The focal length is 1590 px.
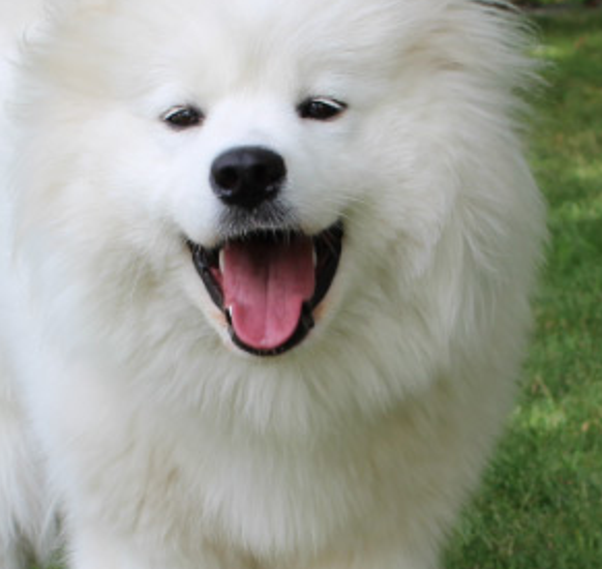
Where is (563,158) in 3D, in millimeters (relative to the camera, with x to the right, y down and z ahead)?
(1172, -562, 7183)

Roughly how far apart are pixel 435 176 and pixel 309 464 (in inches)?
20.5

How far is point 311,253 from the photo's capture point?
2.47 m

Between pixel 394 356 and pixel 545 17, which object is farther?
pixel 545 17

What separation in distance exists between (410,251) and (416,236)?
3cm

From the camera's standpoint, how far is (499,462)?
14.1 ft

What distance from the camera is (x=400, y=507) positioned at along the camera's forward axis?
2.70 metres

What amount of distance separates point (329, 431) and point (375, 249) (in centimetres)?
33

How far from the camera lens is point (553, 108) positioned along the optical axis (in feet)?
26.8

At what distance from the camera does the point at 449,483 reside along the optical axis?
9.02ft

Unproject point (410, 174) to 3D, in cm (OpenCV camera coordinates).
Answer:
(17, -17, 246)

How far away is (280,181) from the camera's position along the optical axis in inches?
91.8

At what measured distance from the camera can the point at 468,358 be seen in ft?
8.71

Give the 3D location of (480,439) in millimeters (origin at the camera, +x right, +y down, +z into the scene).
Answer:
(315, 272, 2793)

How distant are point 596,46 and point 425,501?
6.92 meters

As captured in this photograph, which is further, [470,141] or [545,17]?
[545,17]

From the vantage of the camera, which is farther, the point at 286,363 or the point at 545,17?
the point at 545,17

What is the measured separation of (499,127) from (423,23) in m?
0.20

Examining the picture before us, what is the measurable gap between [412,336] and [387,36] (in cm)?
47

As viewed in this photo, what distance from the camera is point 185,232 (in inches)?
94.9

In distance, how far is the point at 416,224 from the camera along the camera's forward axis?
246 centimetres
